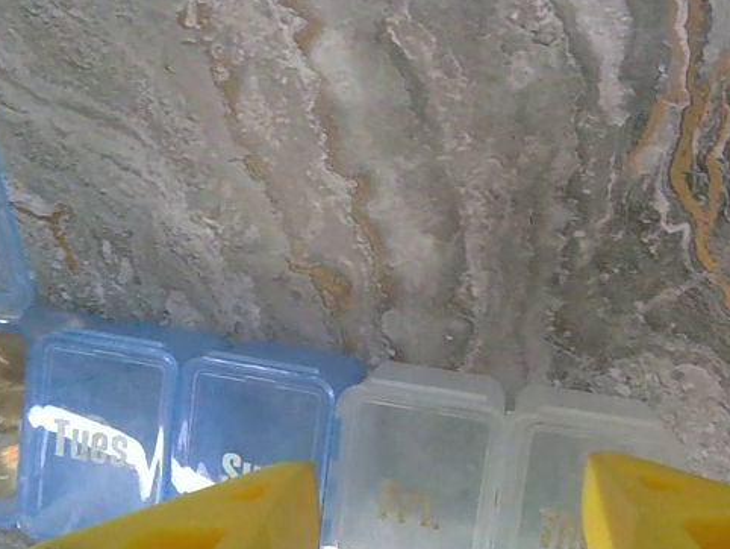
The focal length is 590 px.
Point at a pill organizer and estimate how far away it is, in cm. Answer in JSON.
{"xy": [409, 514], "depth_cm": 9.6}
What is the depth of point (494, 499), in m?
0.095
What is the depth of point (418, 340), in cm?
12.0
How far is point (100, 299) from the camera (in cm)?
12.7
